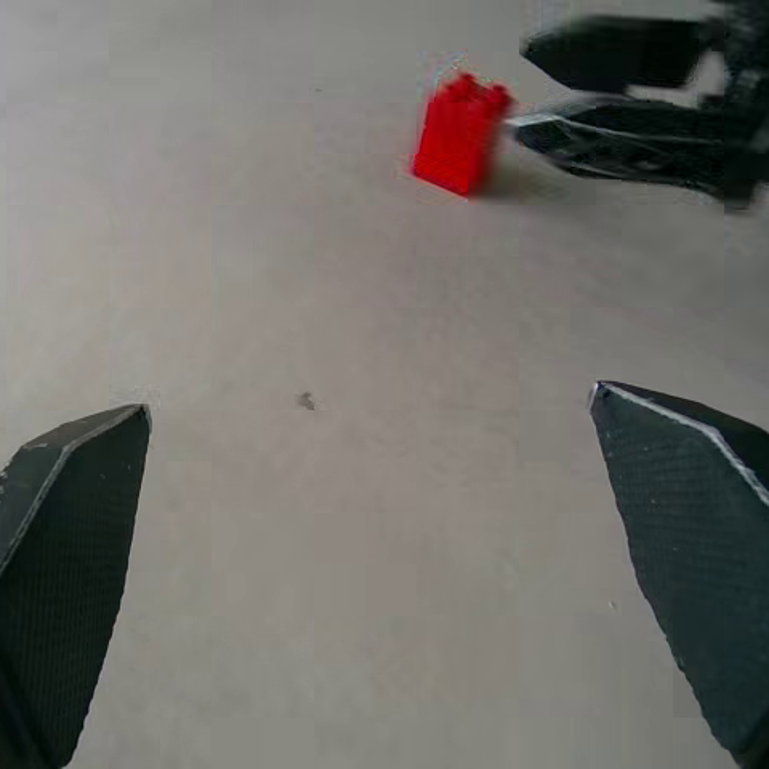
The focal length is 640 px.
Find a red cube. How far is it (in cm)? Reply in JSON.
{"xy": [458, 136], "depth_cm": 27.1}
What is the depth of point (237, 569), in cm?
16.2
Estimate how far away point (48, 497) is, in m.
0.068
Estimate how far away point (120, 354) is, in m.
0.208
